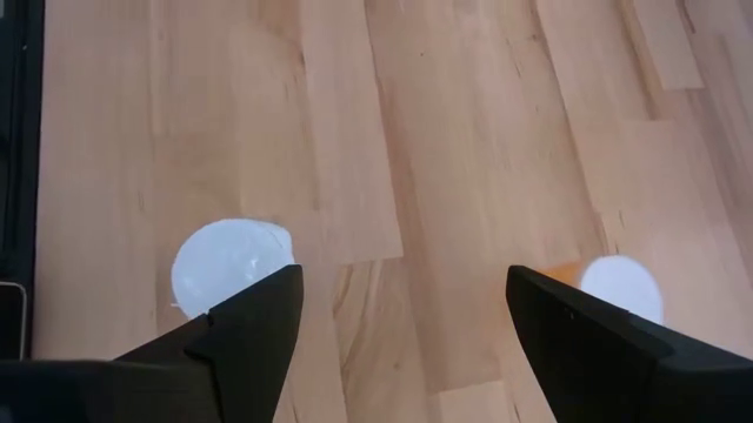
Sweeping your gaze from the left side of the picture, which of the white cap at (230, 264) or the orange bottle at (621, 288) would you notice later?
=> The orange bottle
If a robot wrongly reported which side of the orange bottle at (621, 288) the white cap at (230, 264) is on, what did it report, right or left?
=> Right
